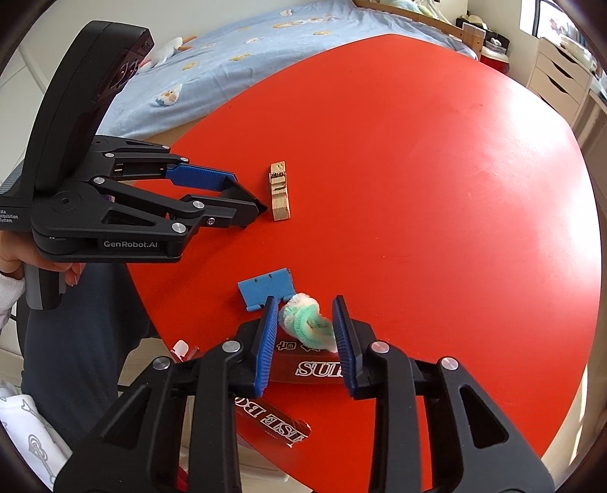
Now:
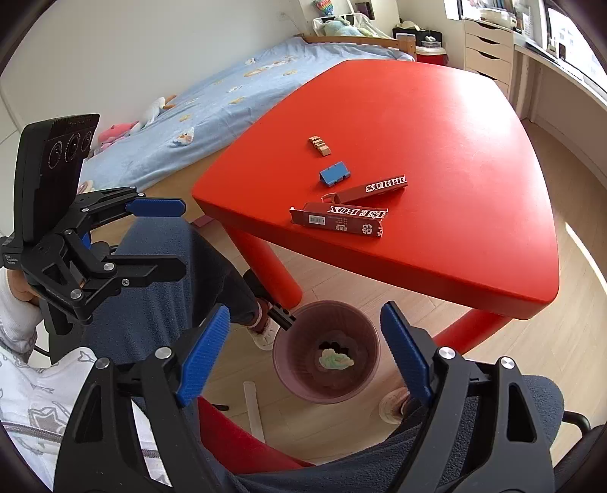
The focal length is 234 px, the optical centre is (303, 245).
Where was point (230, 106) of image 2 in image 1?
[229, 63]
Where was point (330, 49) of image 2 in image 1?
[380, 18]
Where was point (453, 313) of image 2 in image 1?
hidden
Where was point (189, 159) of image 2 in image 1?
[170, 123]
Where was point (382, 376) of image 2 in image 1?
hidden
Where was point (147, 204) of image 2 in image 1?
moved
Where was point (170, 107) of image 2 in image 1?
[186, 49]
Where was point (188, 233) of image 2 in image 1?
[105, 273]
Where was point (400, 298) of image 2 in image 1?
hidden
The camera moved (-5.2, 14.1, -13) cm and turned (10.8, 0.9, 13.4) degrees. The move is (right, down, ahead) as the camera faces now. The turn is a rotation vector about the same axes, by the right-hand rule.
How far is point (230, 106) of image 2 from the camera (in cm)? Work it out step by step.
In image 1: (229, 63)
Lens distortion: too large to triangulate
Depth: about 65.7 cm
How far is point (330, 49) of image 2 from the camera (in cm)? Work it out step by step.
In image 1: (380, 18)
Lens distortion: too large to triangulate
Depth: about 97.4 cm
